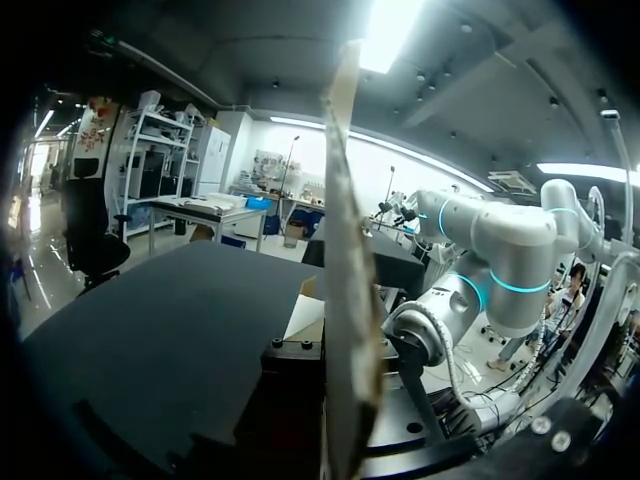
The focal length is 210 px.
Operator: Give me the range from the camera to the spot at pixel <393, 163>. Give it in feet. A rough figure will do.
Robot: 14 feet
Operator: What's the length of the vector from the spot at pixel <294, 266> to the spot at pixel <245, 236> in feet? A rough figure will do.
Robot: 10 feet
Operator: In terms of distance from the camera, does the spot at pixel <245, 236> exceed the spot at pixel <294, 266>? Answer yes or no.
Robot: yes
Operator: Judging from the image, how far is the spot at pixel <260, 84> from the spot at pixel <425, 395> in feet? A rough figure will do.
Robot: 17 feet
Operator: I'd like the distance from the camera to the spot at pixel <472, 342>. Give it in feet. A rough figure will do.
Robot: 6 feet
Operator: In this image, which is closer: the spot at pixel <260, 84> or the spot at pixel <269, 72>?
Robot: the spot at pixel <269, 72>
